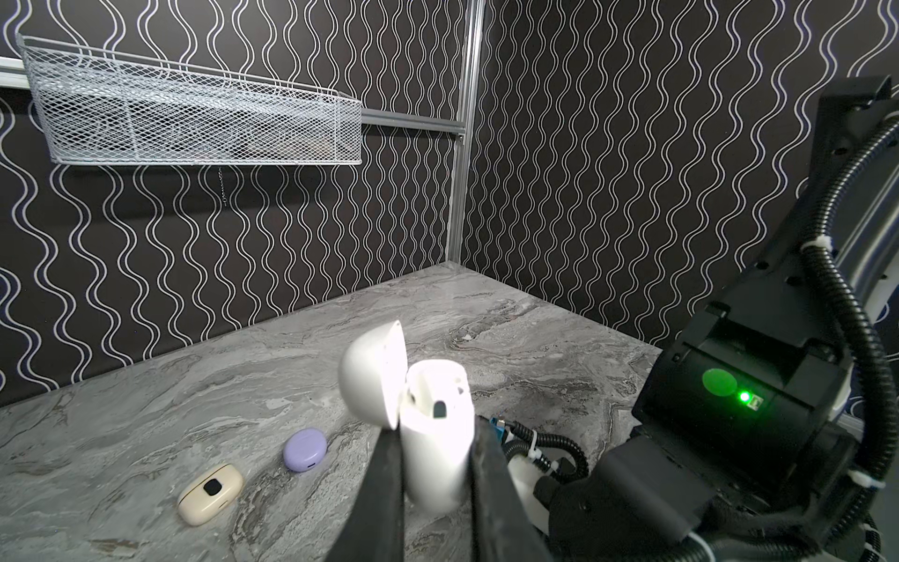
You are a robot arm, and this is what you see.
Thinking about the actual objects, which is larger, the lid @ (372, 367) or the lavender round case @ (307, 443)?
lavender round case

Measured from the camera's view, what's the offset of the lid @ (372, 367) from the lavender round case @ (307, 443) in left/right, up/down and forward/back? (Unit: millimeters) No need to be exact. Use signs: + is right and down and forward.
149, -184, -307

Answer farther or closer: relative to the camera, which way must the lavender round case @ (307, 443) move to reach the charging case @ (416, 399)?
closer

